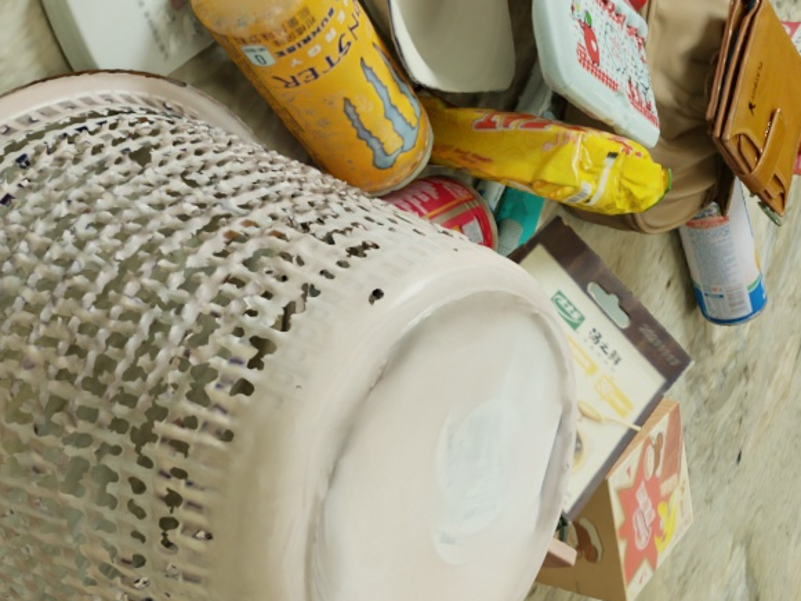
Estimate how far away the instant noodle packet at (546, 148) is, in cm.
65.7
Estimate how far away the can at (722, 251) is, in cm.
95.1
